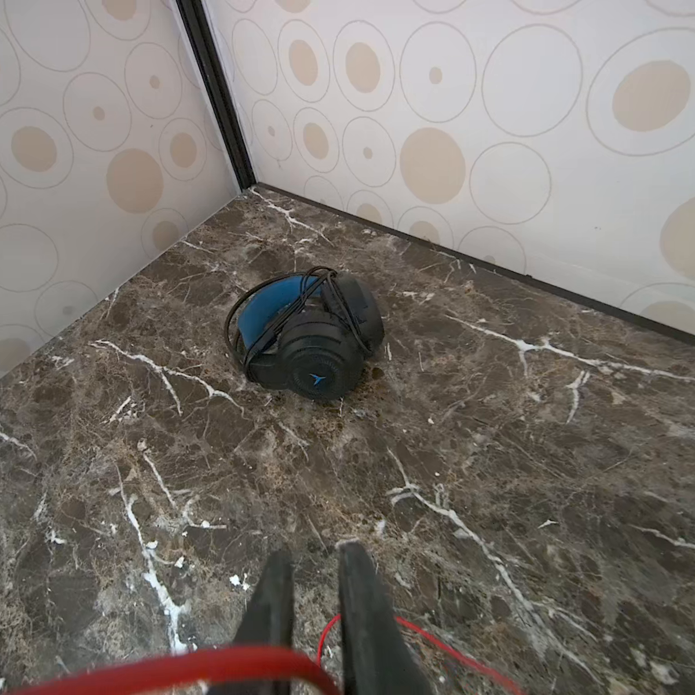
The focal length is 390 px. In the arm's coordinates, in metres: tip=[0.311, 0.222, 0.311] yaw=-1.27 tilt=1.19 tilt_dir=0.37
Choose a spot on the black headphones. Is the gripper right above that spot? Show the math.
Black headphones: at (310, 343)
Going straight down, the gripper lands at: (379, 663)
Error right in the picture ~ -0.039 m
Error up in the picture ~ 0.243 m
Picture right, in the arm's axes = (cos(yaw), sin(yaw)) = (cos(-1.27), sin(-1.27)) = (0.296, -0.955)
Picture up, in the arm's axes = (-sin(yaw), cos(yaw)) = (0.955, 0.296)
Move = error right * picture right + error up * picture up = -0.039 * (0.296, -0.955) + 0.243 * (0.955, 0.296) = (0.221, 0.109) m
Goal = tip + move = (0.311, 0.222) + (0.221, 0.109) = (0.532, 0.331) m
Length of the move = sqrt(0.221**2 + 0.109**2) = 0.246 m
Lined up (within 0.02 m)? 0.246 >= 0.02, so no
